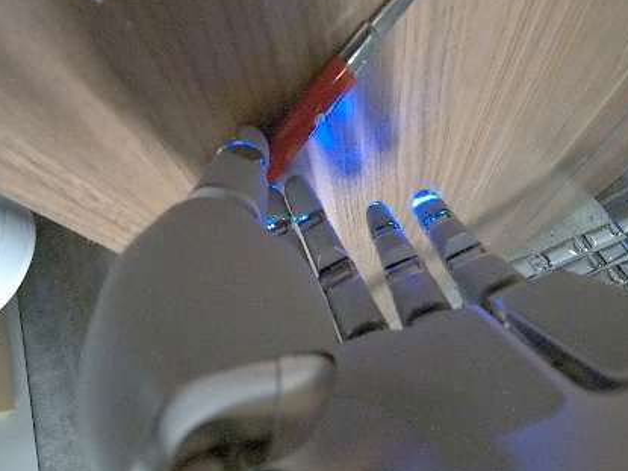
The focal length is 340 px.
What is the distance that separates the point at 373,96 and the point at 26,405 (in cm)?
131.3

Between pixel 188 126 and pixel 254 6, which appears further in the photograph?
pixel 188 126

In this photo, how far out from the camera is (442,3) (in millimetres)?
146

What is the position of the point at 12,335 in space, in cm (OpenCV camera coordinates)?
(-97.4, 29.7, 99.5)

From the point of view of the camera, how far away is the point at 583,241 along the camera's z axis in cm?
39.7

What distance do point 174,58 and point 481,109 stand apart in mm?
204

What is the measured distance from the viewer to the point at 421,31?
0.152m

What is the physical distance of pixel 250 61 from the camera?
12.0cm

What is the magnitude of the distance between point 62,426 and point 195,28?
1.254 m

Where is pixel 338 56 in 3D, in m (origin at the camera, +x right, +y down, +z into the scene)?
(0.009, -0.064, 0.134)

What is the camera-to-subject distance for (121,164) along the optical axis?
0.123 meters

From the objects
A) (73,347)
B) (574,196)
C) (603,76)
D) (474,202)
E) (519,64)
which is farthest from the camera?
(73,347)

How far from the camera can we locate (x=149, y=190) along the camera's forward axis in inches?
5.52

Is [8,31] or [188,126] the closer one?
[8,31]

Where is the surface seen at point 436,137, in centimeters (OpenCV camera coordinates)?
(8.1, -6.0, 23.4)

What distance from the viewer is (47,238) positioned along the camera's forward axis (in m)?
1.171

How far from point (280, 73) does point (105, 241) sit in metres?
0.107

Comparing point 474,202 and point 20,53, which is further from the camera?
point 474,202

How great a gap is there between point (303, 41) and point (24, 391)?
1.326m

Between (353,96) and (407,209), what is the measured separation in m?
0.172

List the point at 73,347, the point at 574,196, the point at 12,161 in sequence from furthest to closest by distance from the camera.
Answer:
the point at 73,347
the point at 574,196
the point at 12,161

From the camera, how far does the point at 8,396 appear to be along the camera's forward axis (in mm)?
899

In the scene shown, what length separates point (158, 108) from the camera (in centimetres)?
11.4
